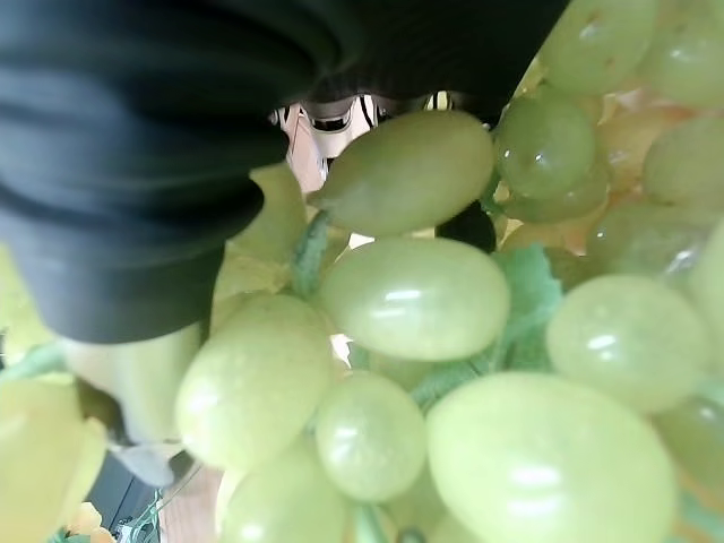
1. I'm wondering how far pixel <169, 310> is from pixel <511, 181>. In millimetres, please. Return JSON.
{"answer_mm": 107}
2. In terms of distance from the camera, does pixel <511, 181> exceed pixel <157, 339>? Return JSON.
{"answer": true}
3. How much distance separates the camera from pixel <654, 28> (millimetres)? Return JSON.
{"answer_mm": 101}
4. Can you tell how far pixel <178, 293> is from the camera (millimetres)? Return JSON.
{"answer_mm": 61}
5. Need depth of pixel <162, 422> from the camera. In millimetres, please. Return JSON.
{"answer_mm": 76}
6. Range to pixel <497, 431> (millimetres)? Return JSON.
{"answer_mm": 66}
